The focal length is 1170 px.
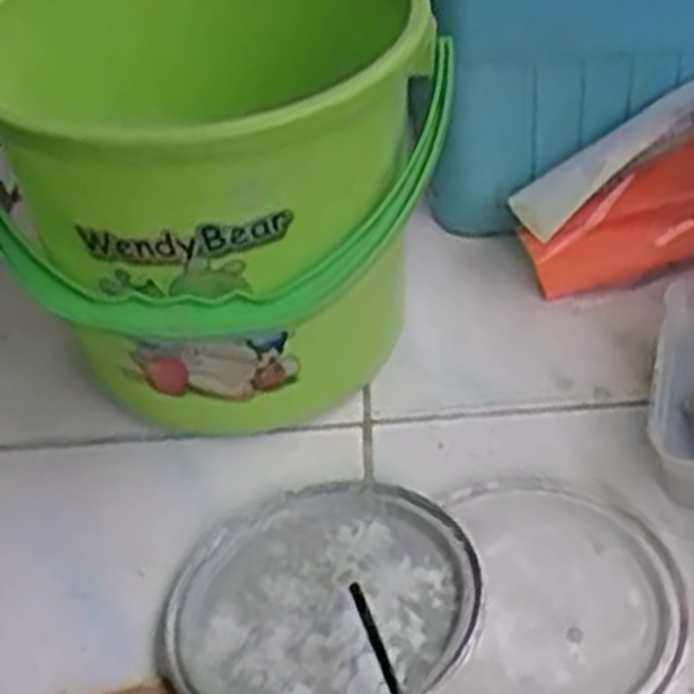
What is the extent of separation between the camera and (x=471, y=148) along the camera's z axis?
98.6 centimetres

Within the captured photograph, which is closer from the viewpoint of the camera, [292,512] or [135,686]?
[135,686]

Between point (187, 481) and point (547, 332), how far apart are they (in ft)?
0.95

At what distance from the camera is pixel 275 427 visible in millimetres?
810

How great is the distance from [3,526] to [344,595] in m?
0.24

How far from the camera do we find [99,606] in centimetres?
70.1

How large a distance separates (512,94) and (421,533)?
16.70 inches

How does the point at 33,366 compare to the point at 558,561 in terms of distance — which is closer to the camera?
the point at 558,561

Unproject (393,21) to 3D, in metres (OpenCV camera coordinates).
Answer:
(0.029, -0.201, 0.716)

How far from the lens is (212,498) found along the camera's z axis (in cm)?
75.6

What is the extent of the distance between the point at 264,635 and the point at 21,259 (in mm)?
266

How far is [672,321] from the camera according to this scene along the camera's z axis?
82.2 centimetres

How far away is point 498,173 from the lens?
0.95 meters

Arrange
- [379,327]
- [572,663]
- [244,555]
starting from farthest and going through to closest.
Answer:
[379,327], [244,555], [572,663]

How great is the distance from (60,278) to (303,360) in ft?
0.52

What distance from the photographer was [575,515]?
70.8 centimetres

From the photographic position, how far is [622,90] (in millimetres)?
887

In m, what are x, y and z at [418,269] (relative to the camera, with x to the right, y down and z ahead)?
(0.059, -0.064, 0.963)

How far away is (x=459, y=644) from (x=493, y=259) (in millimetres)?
382

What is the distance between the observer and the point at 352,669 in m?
0.63

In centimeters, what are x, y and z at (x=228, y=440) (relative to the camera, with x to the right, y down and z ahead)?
(-7.8, 6.2, 78.3)

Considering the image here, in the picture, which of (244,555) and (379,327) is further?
(379,327)

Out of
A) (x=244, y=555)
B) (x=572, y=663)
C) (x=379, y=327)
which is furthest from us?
(x=379, y=327)
